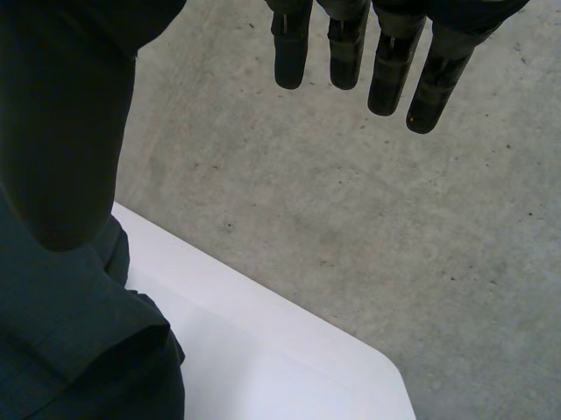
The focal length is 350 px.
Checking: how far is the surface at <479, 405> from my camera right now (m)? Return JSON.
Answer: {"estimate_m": 0.715}
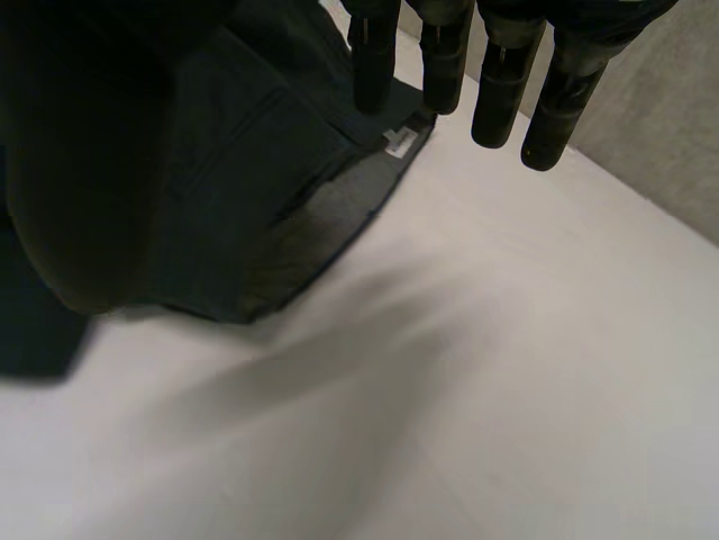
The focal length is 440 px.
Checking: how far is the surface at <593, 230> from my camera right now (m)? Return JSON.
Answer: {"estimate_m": 0.447}
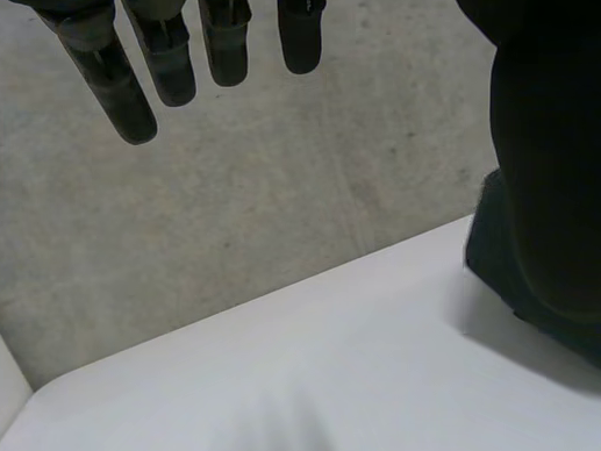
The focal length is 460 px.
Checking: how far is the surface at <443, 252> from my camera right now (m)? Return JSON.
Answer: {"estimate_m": 0.679}
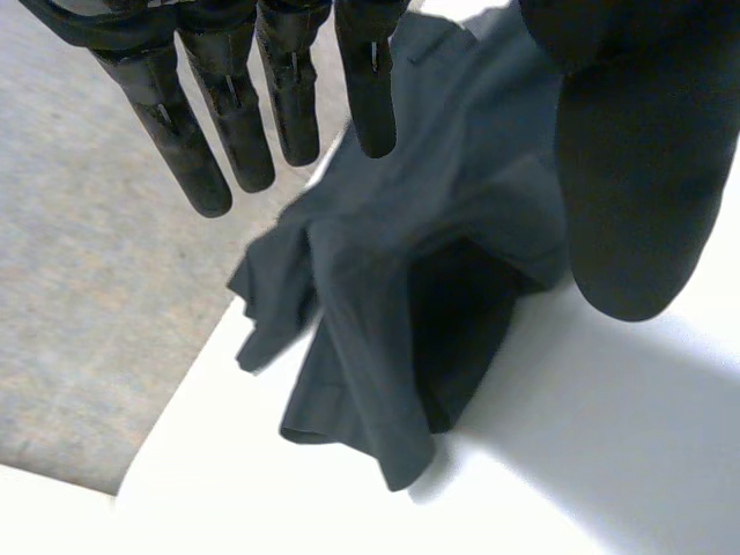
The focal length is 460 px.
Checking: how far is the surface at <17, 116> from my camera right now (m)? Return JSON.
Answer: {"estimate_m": 0.553}
